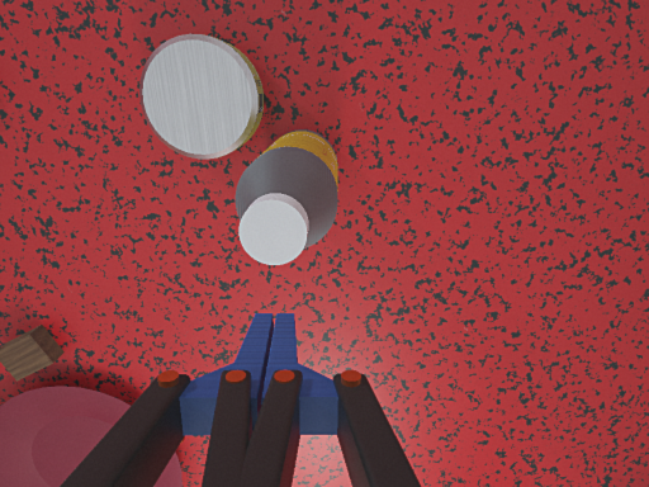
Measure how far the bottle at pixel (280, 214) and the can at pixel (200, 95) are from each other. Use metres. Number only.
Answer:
0.167
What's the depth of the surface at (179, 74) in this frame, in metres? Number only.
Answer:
0.313
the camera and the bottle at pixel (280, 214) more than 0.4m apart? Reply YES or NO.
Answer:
NO.
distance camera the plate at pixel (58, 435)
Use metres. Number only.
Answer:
0.461
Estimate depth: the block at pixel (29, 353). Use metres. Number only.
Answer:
0.410
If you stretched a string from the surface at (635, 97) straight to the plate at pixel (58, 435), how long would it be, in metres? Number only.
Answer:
0.603
